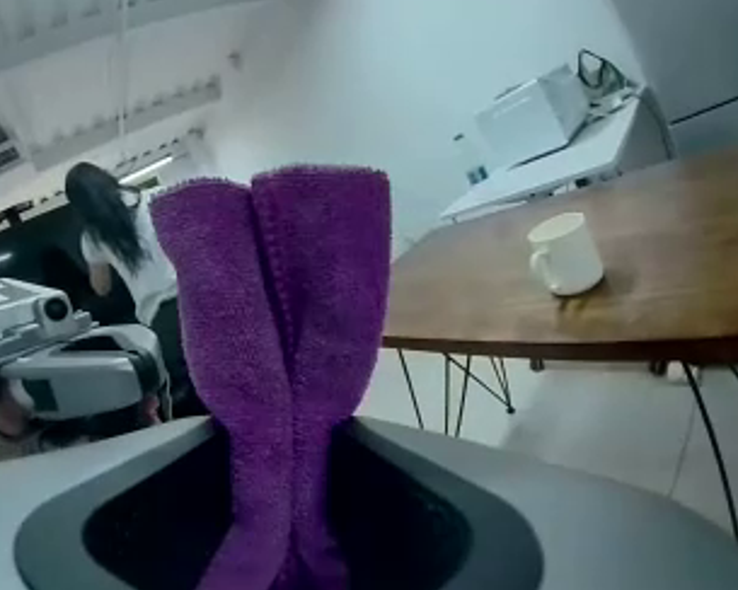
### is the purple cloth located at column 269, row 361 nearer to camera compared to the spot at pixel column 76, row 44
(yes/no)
Yes

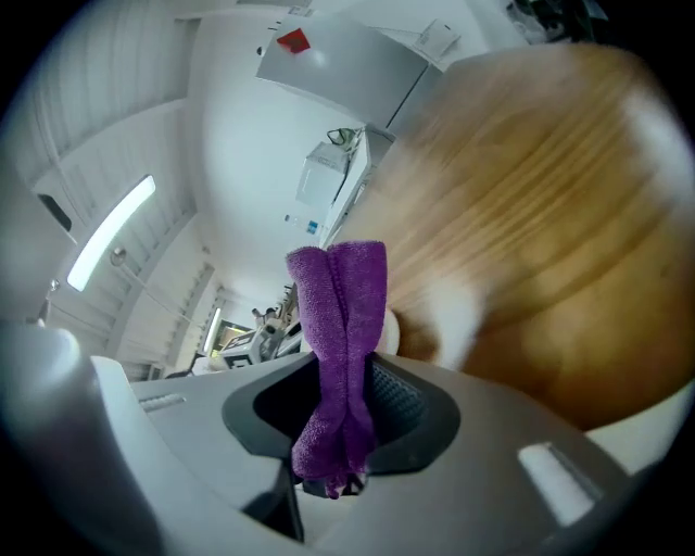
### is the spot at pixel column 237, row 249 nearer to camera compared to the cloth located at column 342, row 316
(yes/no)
No

